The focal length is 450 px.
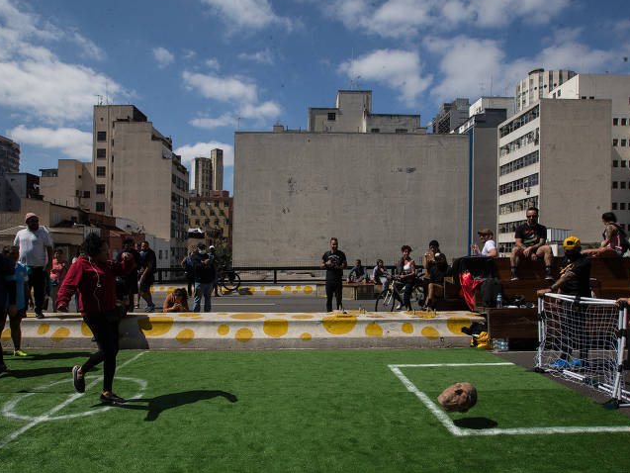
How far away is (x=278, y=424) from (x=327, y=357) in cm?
301

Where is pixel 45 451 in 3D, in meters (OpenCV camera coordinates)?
(-2.35, 1.88, 4.00)

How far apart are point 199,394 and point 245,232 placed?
5013cm

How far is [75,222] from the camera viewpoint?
170ft

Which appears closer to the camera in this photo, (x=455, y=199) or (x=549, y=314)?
(x=549, y=314)

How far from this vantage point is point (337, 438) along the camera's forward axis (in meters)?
4.21

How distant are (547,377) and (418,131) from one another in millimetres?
60952

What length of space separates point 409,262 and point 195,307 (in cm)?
586

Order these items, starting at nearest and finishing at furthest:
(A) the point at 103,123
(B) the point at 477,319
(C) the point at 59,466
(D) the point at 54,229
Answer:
(C) the point at 59,466, (B) the point at 477,319, (D) the point at 54,229, (A) the point at 103,123

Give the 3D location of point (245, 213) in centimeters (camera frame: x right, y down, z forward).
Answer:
(-844, -285, 5526)

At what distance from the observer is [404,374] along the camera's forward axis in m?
6.39

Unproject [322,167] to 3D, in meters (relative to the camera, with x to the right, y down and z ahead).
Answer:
(1.01, -8.53, 55.79)

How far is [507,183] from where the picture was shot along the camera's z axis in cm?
7087

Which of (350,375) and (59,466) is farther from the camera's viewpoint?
(350,375)

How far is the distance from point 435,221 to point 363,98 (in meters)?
27.5

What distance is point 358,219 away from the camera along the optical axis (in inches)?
2189

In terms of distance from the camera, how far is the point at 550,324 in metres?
6.90

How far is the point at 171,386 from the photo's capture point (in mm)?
5910

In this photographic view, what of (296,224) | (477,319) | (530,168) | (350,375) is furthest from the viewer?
(530,168)

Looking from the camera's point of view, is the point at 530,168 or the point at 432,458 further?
the point at 530,168

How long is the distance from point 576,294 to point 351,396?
11.9ft

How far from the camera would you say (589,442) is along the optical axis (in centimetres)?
405

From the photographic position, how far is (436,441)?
413 cm
